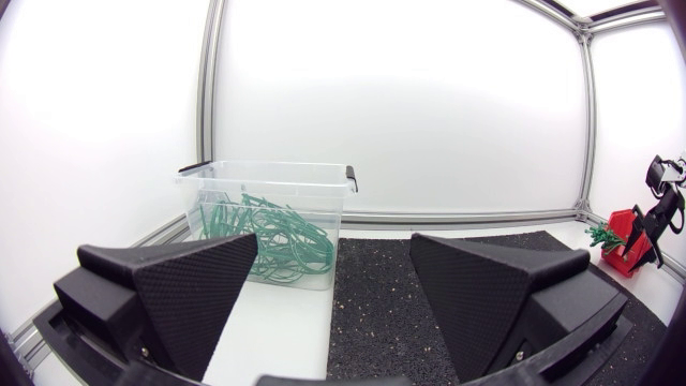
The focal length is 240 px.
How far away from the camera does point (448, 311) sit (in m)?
0.069

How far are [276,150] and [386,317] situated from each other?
1.599 feet

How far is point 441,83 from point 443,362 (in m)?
0.616

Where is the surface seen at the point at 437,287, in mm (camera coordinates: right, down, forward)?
(39, 42, 78)

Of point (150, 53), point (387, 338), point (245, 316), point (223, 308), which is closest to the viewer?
point (223, 308)

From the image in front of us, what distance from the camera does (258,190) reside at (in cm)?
30.2

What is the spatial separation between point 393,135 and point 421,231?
0.843 ft

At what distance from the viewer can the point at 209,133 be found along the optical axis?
0.585 meters

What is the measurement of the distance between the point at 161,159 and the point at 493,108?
2.844 feet

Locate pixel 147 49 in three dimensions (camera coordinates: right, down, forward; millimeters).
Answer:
(-377, -254, 337)

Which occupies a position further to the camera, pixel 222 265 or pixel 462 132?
pixel 462 132

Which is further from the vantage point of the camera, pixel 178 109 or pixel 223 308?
pixel 178 109

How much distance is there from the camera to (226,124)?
622 millimetres

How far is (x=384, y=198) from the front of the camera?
2.090 feet

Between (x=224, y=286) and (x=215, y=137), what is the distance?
643mm

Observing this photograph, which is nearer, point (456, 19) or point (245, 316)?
point (245, 316)

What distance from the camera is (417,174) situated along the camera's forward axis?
62.0cm

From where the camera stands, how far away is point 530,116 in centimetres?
56.5

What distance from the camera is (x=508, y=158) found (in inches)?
23.43

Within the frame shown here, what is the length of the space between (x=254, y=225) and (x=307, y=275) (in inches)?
4.27

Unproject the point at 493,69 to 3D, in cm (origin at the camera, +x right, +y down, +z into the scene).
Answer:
(47.0, -31.0, 54.9)

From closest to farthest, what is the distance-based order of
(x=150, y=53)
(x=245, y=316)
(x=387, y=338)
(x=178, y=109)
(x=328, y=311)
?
(x=387, y=338) → (x=245, y=316) → (x=328, y=311) → (x=150, y=53) → (x=178, y=109)

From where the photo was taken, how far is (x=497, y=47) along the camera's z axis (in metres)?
0.533
